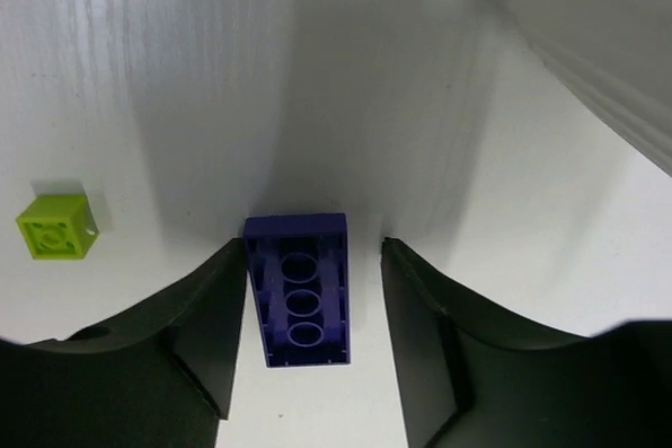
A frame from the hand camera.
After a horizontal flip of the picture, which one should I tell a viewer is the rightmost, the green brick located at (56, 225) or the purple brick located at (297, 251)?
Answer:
The green brick
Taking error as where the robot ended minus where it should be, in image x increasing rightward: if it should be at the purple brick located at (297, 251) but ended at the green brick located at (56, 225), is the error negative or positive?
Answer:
Negative
